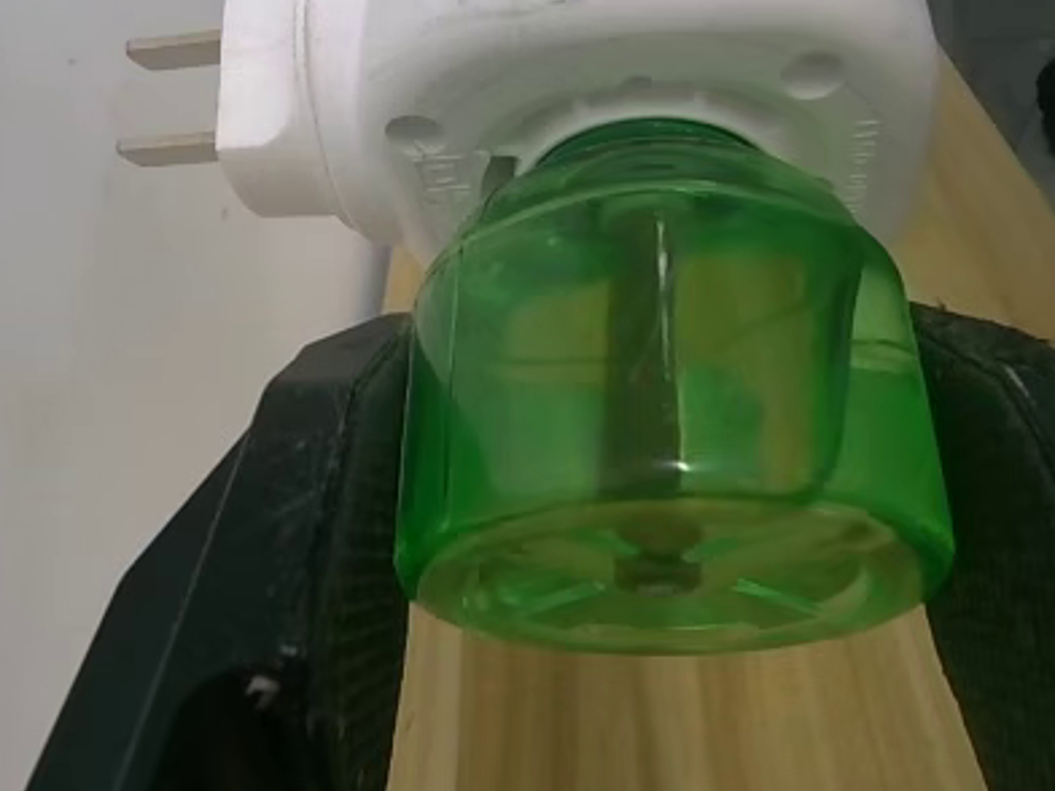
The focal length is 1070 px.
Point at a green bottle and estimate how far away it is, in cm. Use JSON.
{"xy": [668, 442], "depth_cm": 6.7}
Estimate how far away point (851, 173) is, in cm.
9.6
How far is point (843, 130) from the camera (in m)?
0.09
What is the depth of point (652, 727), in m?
0.31
